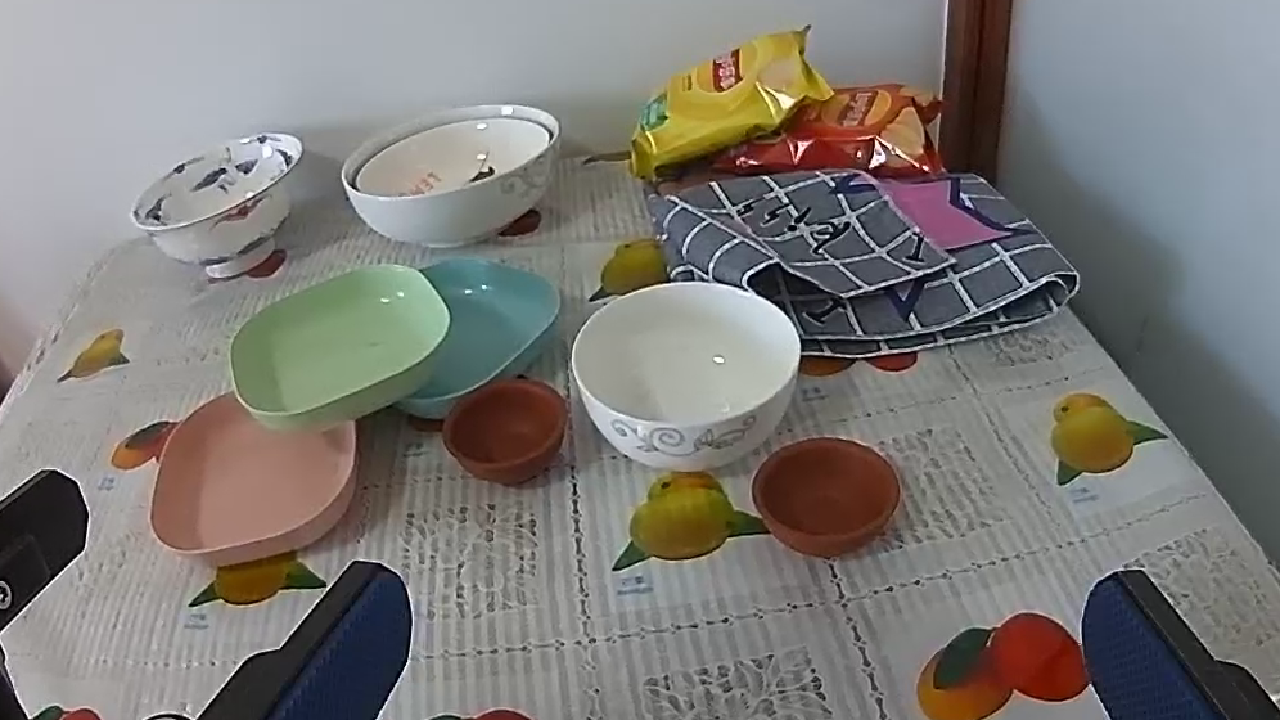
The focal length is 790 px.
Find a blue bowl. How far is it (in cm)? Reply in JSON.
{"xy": [500, 307], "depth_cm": 54.9}
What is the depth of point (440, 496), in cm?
42.1
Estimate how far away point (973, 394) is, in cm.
48.1
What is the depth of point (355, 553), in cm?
38.6
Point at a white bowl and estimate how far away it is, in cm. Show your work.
Pixel: (685, 370)
Endpoints: (572, 375), (796, 375)
Size in the image = 796 − 572 = 224 px
Physical size ≈ 12.1 cm
Depth = focal length × physical size / size in the image = 790 × 12.1 / 224 = 42.7 cm
